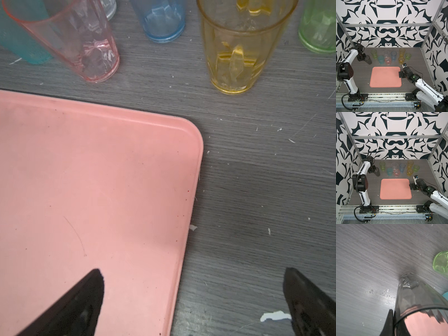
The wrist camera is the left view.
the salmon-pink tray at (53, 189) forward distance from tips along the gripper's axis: 0.128 meters
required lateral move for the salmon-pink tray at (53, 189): left
